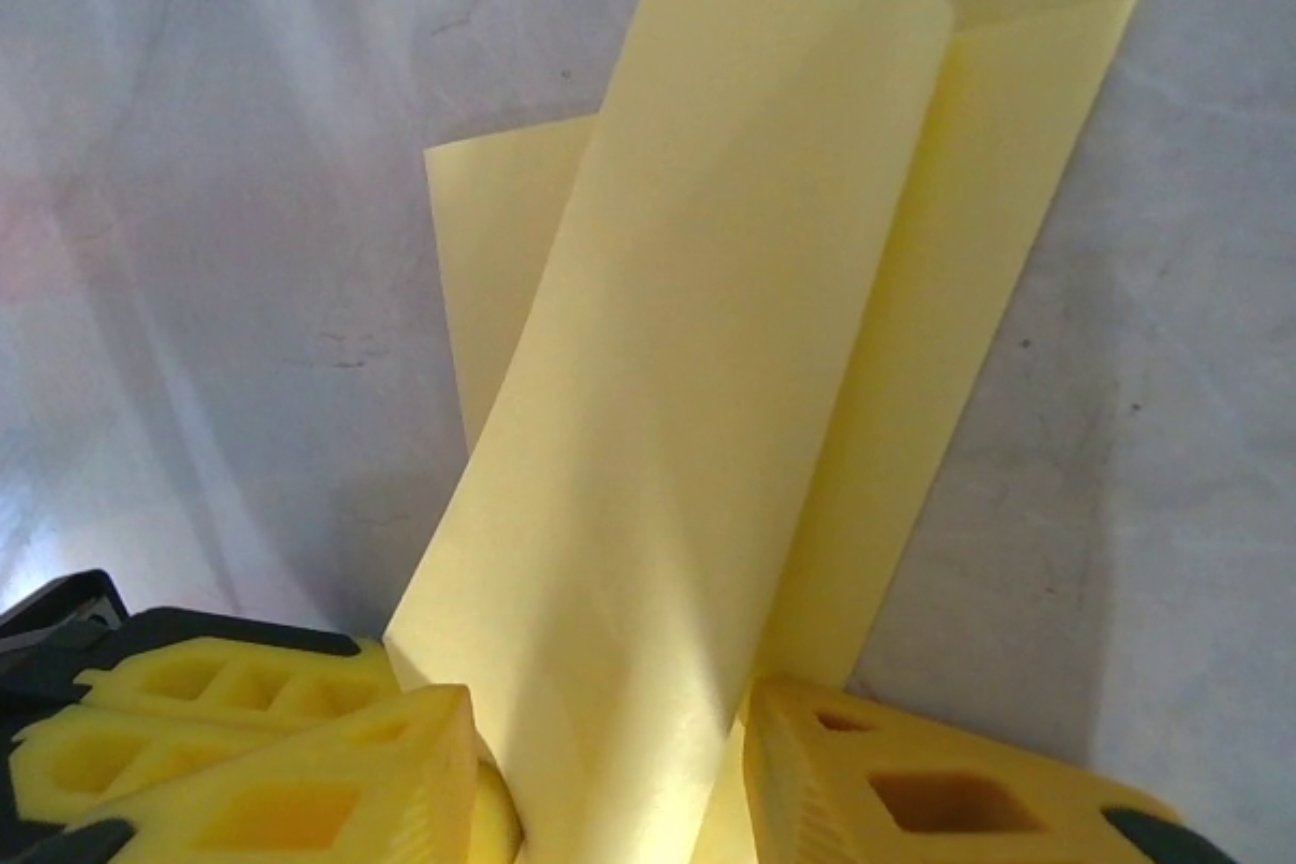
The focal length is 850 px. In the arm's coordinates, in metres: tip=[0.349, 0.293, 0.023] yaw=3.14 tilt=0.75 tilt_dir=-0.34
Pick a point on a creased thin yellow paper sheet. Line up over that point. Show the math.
Creased thin yellow paper sheet: pixel (1030, 52)
Where the gripper would land: (629, 717)
Gap right in the image: about 0.035 m
Gap up in the image: about 0.066 m
Image right, in the arm's axes = (cos(yaw), sin(yaw)) = (cos(3.14), sin(3.14)) = (-1.000, 0.002)
Image up, in the arm's axes = (-sin(yaw), cos(yaw)) = (-0.002, -1.000)
Move = gap right * image right + gap up * image up = 0.035 * (-1.000, 0.002) + 0.066 * (-0.002, -1.000) = (-0.035, -0.066) m
Target = tip + move = (0.349, 0.293) + (-0.035, -0.066) = (0.314, 0.227) m
Length of the move = sqrt((-0.035)^2 + (-0.066)^2) = 0.075 m
Lined up before moving (within 0.02 m)? 0.075 >= 0.02, so no
